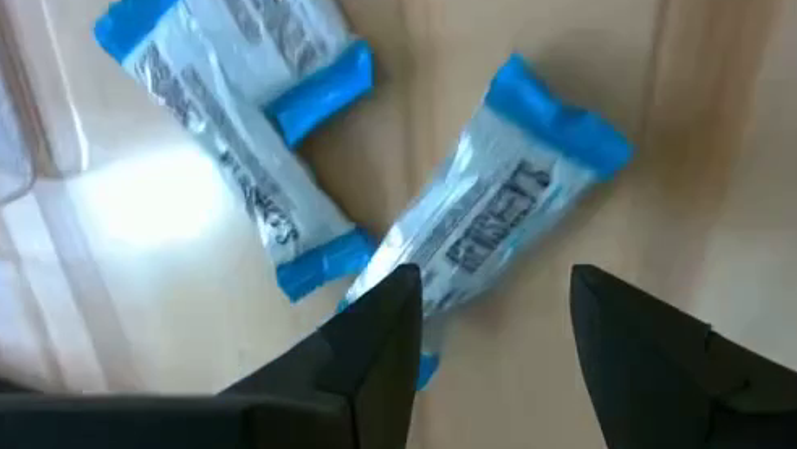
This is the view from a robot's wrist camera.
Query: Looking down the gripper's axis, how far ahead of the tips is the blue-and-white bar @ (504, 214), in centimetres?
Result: The blue-and-white bar @ (504, 214) is 1.1 cm ahead.
